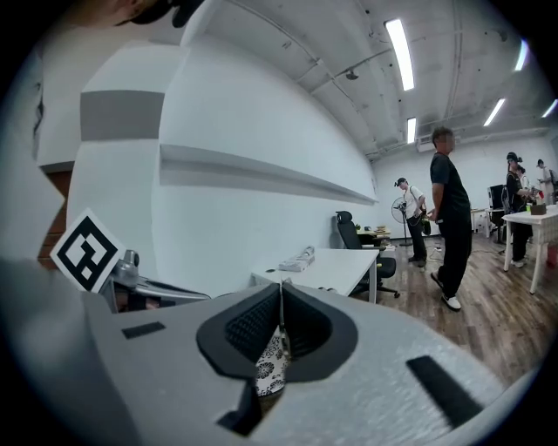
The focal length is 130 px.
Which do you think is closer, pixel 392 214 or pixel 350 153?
pixel 350 153

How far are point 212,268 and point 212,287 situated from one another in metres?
0.116

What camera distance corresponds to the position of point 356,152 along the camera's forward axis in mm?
2843

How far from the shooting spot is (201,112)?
0.587 metres

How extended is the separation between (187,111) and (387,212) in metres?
5.390

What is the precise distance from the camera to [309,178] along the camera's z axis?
1263 mm

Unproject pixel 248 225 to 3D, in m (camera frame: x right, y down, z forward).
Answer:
(-0.213, 0.035, 0.896)

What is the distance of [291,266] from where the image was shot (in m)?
0.799

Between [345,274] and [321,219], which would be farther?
[321,219]

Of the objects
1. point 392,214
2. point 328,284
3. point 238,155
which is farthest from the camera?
point 392,214

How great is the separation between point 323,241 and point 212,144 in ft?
4.605

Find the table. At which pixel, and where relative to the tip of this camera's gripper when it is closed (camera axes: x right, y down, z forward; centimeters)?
(336,266), offset (35.8, 24.0, 65.1)

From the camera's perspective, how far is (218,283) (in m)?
0.702

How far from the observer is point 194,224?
666 mm

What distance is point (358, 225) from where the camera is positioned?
2.262 m

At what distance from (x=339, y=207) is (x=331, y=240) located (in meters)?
0.600

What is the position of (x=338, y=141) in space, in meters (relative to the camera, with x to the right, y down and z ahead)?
(1.051, -1.402, 2.029)

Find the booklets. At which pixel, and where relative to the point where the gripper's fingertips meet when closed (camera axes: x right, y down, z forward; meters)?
[296, 259], offset (0.135, 0.239, 0.848)

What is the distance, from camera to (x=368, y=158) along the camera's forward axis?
402.4 centimetres
